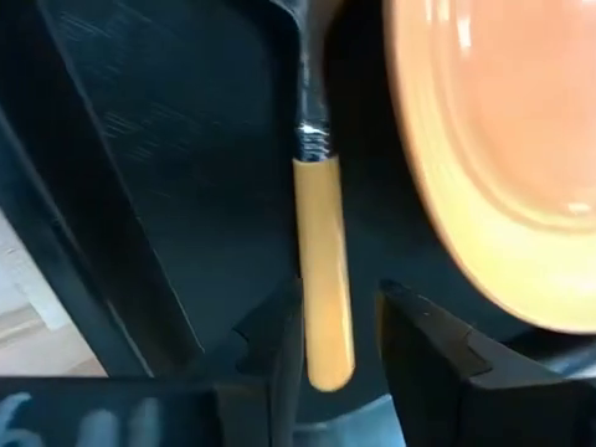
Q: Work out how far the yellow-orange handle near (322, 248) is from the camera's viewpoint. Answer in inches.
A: 5in.
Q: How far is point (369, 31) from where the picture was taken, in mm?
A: 114mm from the camera.
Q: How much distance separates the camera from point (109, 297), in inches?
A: Close to 4in.
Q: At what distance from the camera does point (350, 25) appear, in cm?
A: The camera is 11cm from point (350, 25).
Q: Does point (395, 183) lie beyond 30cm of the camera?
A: no
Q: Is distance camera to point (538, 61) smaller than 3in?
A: no
